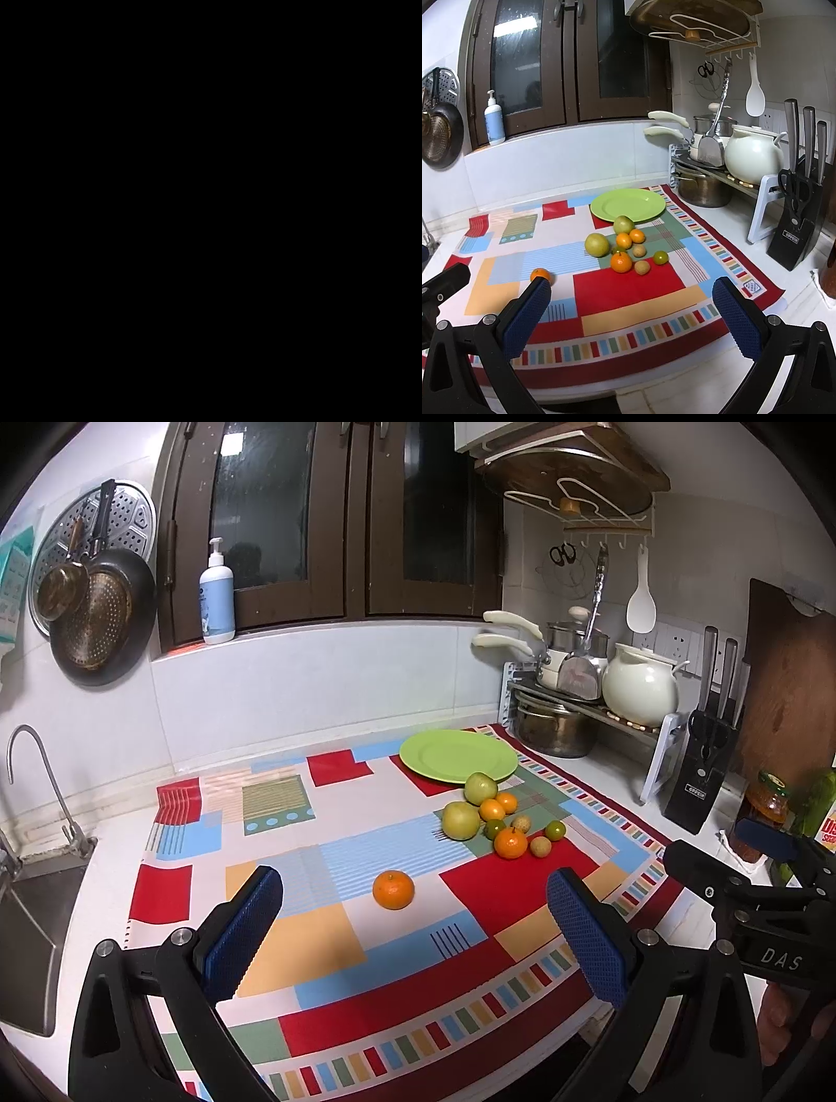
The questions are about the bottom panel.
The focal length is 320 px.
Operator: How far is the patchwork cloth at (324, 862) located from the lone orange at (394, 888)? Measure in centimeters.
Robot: 11.2
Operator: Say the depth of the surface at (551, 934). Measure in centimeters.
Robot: 27.4
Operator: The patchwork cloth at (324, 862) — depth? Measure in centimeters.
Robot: 36.8
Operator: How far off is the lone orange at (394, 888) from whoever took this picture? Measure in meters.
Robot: 0.300
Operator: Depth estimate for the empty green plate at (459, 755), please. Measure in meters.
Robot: 0.619
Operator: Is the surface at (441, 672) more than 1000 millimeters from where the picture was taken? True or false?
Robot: false
